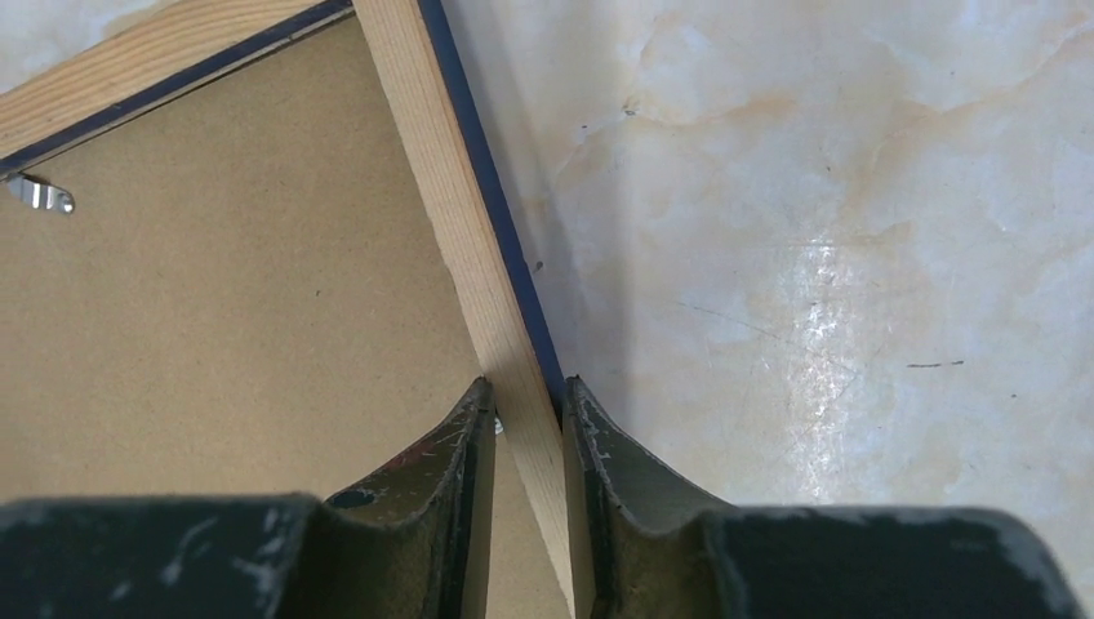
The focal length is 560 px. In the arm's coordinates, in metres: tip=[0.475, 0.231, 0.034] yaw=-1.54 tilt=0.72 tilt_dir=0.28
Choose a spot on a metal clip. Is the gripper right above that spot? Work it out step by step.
Metal clip: at (32, 190)
Spot straight below the gripper: (532, 390)
Gap right in the picture ≈ -0.157 m
Gap up in the picture ≈ 0.053 m
Picture right, in the arm's axes = (cos(yaw), sin(yaw)) = (cos(-1.54), sin(-1.54)) = (0.031, -1.000)
Picture up, in the arm's axes = (-sin(yaw), cos(yaw)) = (1.000, 0.031)
Move = gap right * picture right + gap up * picture up = -0.157 * (0.031, -1.000) + 0.053 * (1.000, 0.031) = (0.048, 0.159) m
Goal = tip + move = (0.475, 0.231) + (0.048, 0.159) = (0.523, 0.390) m
Length of the move = sqrt(0.048^2 + 0.159^2) = 0.166 m
Lined up (within 0.02 m)? 0.166 >= 0.02, so no
